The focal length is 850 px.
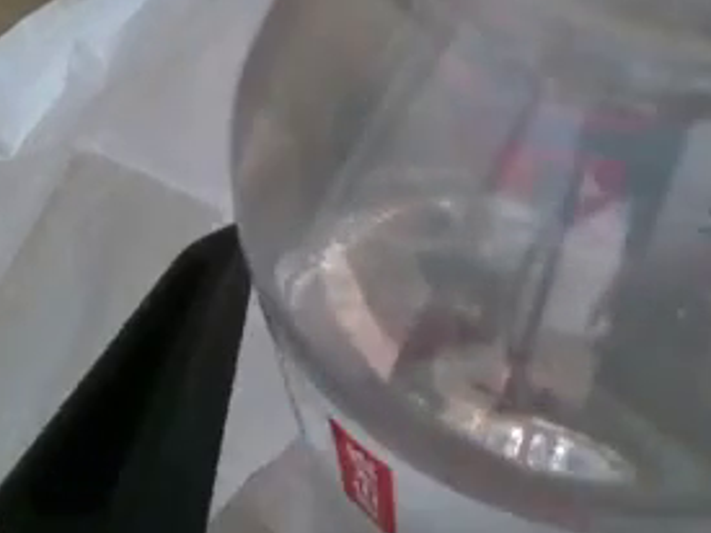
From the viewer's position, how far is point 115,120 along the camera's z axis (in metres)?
0.16

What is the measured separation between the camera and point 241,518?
0.610 ft

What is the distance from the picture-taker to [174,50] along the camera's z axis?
15.7 centimetres

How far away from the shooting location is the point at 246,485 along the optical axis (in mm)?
190

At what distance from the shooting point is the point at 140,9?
0.491 feet

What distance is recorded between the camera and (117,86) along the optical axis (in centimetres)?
15.8

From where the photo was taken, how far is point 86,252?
0.17 meters

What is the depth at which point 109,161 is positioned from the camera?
0.17 metres

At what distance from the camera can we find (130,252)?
176 millimetres
